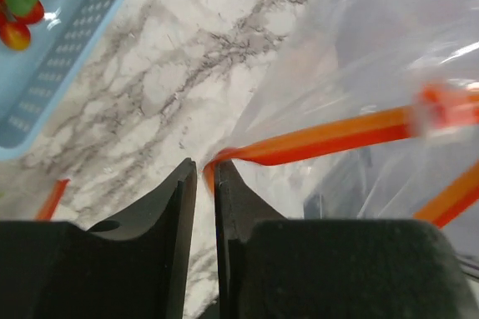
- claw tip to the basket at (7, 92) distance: 9.3 inches
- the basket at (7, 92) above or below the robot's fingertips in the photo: above
